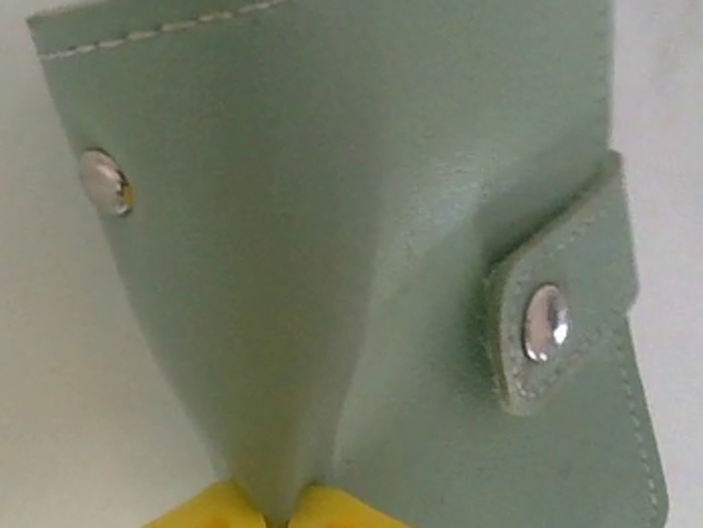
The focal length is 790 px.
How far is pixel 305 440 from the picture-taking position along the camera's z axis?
81 millimetres

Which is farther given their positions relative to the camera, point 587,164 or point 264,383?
point 587,164

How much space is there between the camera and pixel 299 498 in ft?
0.27

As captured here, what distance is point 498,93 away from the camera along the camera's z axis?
90mm

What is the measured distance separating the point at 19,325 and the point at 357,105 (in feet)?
0.16

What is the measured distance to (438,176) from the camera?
8.7cm

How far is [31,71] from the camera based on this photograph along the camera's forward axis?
0.09 meters

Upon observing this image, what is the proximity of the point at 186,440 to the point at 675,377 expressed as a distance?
0.11 meters

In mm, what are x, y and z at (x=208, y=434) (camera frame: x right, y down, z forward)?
(-15, 18, 82)

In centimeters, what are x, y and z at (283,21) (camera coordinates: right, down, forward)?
(-0.6, -2.0, 6.6)

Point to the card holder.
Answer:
(345, 194)

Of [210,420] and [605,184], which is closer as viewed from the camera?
[210,420]

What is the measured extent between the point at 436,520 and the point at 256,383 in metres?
0.04

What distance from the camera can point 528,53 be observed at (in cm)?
9.1

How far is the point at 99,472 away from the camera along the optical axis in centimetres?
10.1

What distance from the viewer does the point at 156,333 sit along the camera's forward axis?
79 mm

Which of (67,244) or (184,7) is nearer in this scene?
(184,7)
